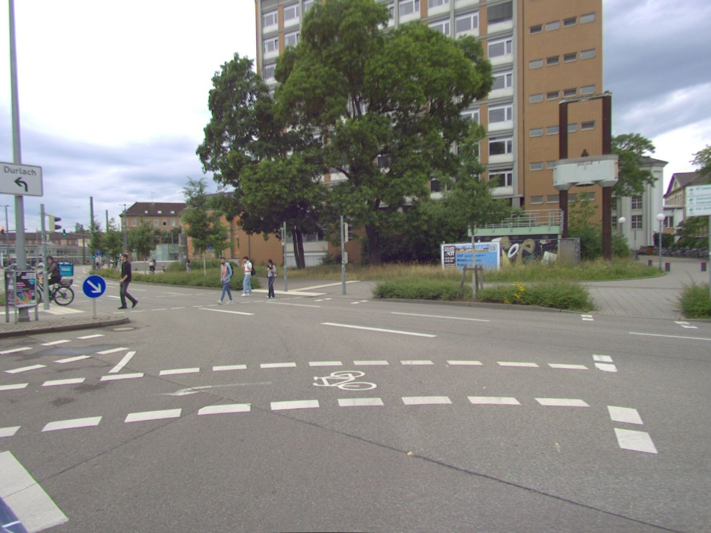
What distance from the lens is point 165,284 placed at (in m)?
31.3

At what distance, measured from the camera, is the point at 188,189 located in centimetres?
2771

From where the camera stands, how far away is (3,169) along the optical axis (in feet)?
33.1

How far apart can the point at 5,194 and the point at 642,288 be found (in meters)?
22.2

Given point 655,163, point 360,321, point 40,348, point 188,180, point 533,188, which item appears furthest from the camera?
point 655,163

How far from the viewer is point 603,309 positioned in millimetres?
14148

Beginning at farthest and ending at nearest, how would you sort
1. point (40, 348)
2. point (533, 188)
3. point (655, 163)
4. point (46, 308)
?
point (655, 163) → point (533, 188) → point (46, 308) → point (40, 348)

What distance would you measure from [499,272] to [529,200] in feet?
101

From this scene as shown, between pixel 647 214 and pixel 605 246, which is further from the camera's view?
pixel 647 214

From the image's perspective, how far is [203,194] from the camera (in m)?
28.5

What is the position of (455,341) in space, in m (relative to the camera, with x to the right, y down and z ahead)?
(1.95, 1.43, 8.84)

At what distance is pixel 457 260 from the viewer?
84.8 feet

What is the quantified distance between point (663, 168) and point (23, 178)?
310 ft

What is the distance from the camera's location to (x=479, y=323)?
11753mm

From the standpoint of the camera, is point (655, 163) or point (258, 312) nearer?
point (258, 312)

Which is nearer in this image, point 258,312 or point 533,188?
point 258,312

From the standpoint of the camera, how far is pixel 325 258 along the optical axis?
147 ft

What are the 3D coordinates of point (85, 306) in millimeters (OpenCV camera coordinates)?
(-10416, 1500, 16475)

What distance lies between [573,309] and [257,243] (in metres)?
41.0

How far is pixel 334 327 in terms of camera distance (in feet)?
35.6

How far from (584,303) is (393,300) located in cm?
652

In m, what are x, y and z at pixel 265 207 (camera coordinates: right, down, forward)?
(-5.72, -3.67, 27.84)

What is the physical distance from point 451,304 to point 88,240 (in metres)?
54.1
